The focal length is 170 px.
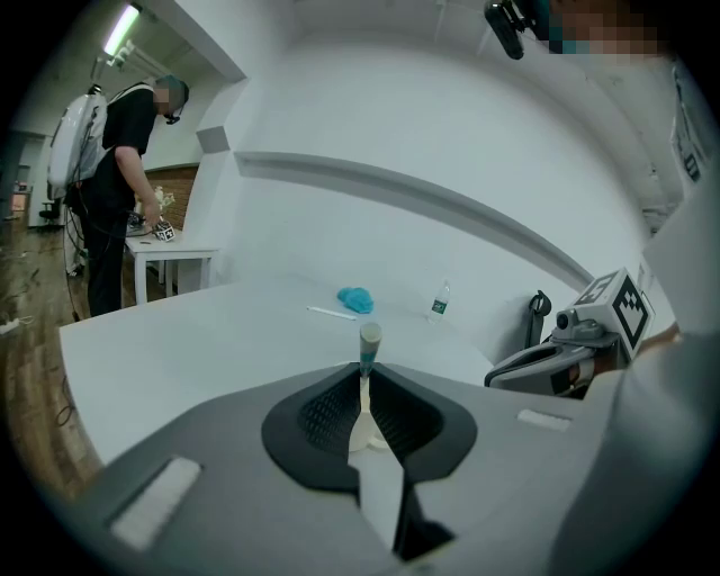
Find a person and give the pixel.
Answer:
(117, 170)

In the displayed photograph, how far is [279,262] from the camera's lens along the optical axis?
114.3 centimetres

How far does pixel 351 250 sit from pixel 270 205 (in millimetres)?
706

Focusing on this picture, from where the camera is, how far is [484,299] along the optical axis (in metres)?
1.012

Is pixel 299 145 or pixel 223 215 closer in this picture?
pixel 299 145

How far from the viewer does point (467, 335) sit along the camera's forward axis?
3.480ft

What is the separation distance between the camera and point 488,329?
1035 mm

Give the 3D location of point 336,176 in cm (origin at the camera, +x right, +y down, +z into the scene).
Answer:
(-16.9, -73.2, 100.9)

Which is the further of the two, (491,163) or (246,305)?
(491,163)

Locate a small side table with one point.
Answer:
(169, 250)

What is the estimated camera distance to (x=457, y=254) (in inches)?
39.17

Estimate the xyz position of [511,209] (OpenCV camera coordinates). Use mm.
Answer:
(894, -456, 774)

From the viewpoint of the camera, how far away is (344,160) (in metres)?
0.851

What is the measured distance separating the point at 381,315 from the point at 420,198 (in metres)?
0.778

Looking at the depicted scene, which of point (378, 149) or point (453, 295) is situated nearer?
point (378, 149)

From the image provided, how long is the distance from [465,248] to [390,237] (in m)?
0.488

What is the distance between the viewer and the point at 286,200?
1072 millimetres

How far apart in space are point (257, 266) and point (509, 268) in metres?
1.831

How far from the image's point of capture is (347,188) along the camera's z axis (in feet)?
3.334
